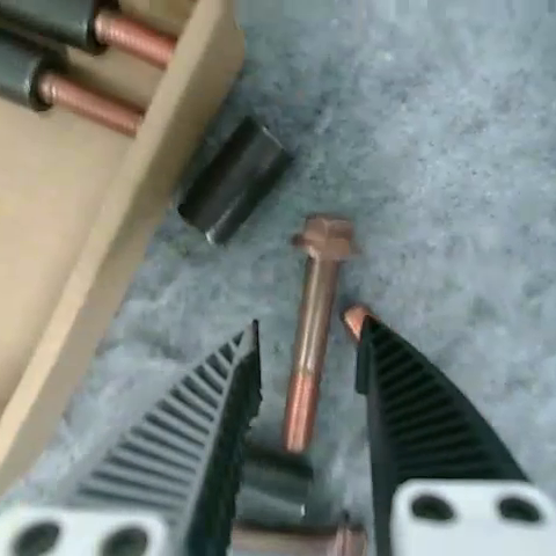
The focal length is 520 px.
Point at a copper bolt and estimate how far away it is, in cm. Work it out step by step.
Pixel: (314, 336)
Edges: (314, 422), (325, 216)
Size in the image = √((325 - 314)² + (422 - 216)²) = 206 px
True size ≈ 6.7 cm
Depth = focal length × true size / size in the image = 520 × 6.7 / 206 = 16.9 cm
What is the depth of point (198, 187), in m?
0.154
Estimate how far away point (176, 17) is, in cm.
15.5
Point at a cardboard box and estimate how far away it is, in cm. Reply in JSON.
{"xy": [119, 250], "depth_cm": 14.1}
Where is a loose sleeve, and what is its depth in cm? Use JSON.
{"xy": [234, 181], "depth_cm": 15.1}
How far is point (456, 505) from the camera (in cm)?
7.6
